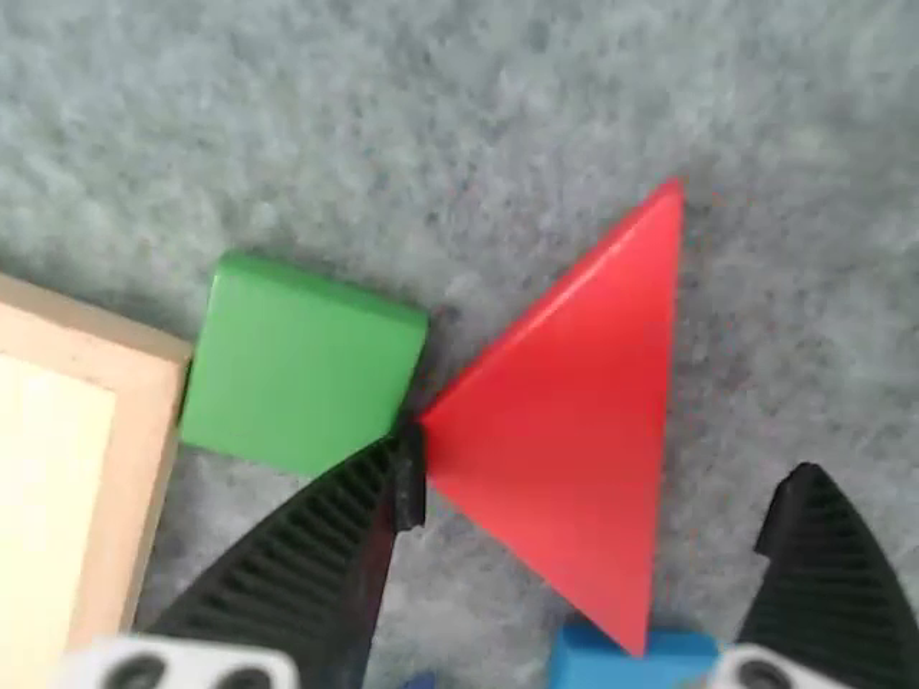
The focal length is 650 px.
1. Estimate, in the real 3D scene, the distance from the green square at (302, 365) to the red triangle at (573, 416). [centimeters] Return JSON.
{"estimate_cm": 4.8}
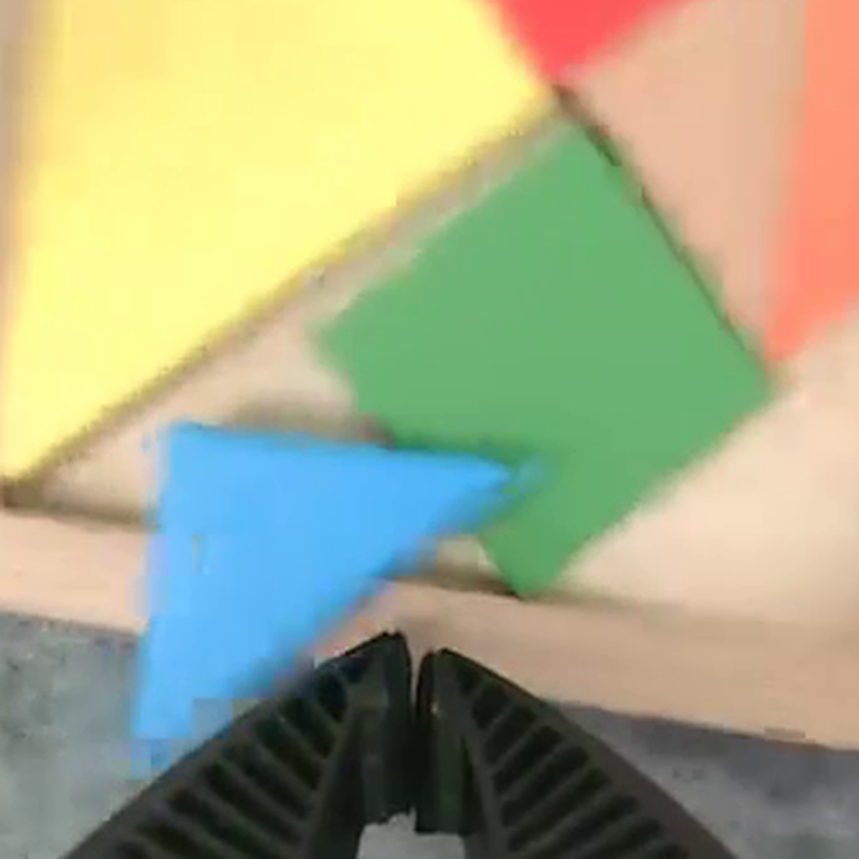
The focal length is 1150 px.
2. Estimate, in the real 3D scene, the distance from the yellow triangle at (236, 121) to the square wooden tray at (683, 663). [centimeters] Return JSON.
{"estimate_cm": 7.7}
